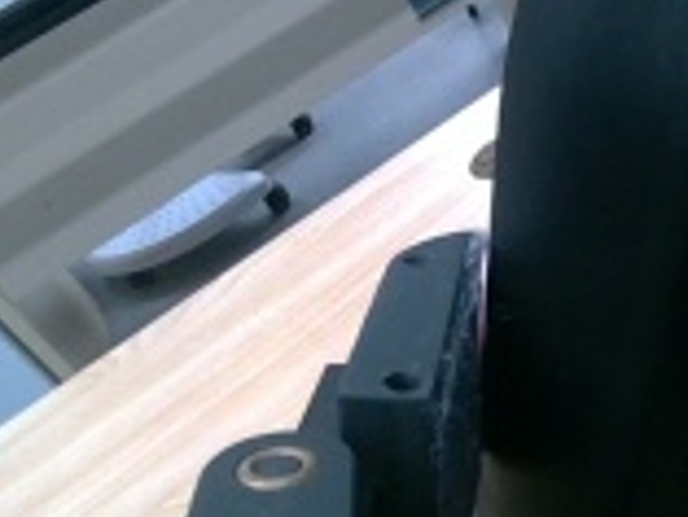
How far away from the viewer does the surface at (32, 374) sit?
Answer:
approx. 1.57 meters
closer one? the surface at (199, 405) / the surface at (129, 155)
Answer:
the surface at (199, 405)
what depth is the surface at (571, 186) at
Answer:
approx. 0.08 meters
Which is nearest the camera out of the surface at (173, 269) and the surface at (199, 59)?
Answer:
the surface at (199, 59)
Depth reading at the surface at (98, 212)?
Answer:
approx. 1.59 meters
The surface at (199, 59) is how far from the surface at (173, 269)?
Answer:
approx. 0.68 meters
